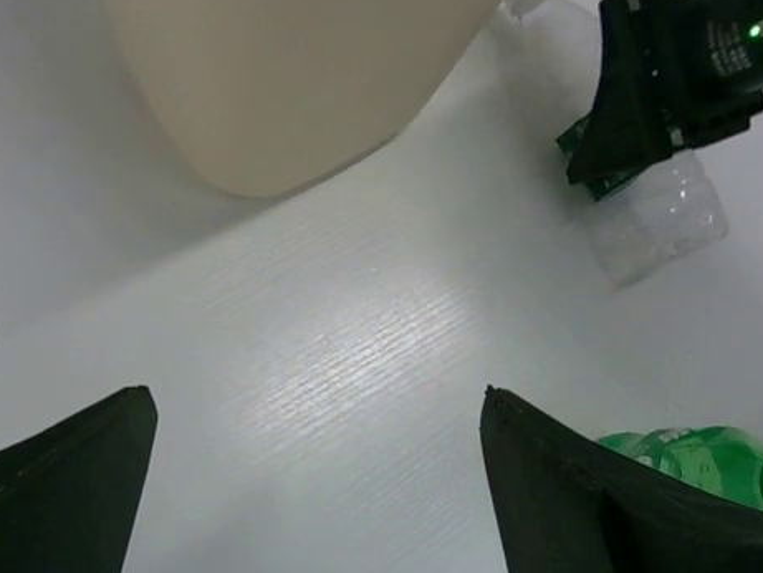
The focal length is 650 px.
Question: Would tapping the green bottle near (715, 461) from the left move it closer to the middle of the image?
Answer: no

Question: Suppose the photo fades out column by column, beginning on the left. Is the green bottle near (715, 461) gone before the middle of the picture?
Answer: no

